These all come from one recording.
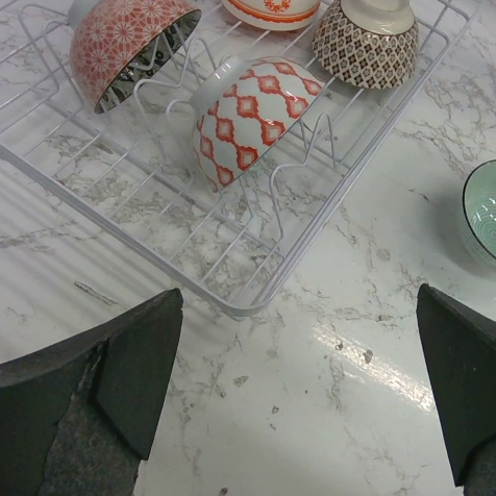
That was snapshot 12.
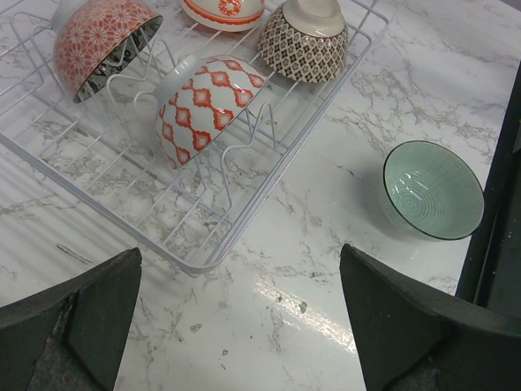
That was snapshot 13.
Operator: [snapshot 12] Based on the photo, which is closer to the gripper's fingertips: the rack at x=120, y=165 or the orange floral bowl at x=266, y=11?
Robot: The rack.
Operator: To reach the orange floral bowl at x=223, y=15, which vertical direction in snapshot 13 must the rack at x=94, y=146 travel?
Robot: Up.
